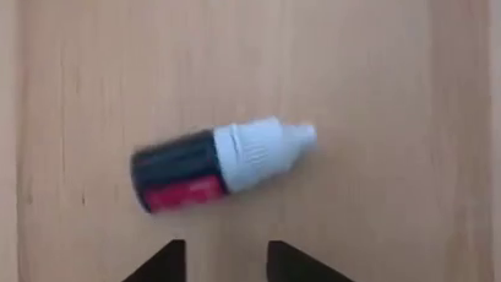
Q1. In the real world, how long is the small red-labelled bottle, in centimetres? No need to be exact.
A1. ~5 centimeters

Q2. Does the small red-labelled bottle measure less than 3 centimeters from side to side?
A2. yes

